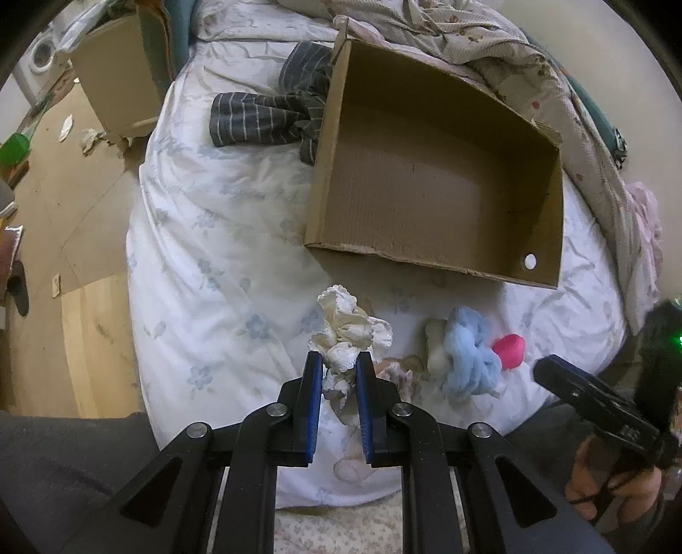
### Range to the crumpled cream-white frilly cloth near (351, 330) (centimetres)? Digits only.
12.7

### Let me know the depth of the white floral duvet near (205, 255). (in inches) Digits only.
8.9

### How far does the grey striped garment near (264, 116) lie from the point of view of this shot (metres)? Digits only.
0.252

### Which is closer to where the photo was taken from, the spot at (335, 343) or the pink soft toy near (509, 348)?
spot at (335, 343)

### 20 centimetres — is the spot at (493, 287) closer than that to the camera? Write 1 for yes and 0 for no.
0

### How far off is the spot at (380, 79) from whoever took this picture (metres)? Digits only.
0.193

